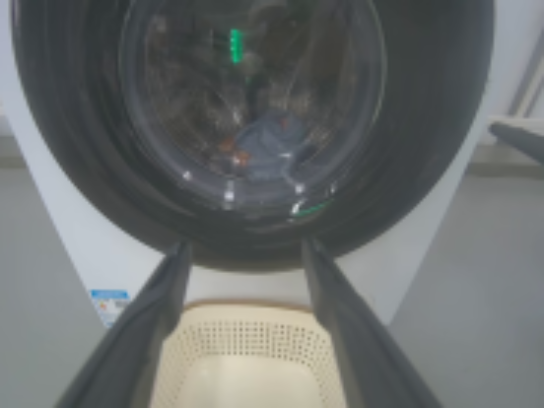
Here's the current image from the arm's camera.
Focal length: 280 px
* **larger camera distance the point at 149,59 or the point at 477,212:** The point at 477,212.
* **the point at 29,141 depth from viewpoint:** 0.317 m.
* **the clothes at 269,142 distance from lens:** 0.434 m.
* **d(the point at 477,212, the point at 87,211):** 1.132 m.
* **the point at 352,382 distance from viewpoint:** 0.061 m.
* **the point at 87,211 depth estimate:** 0.380 m.
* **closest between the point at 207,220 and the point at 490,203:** The point at 207,220.
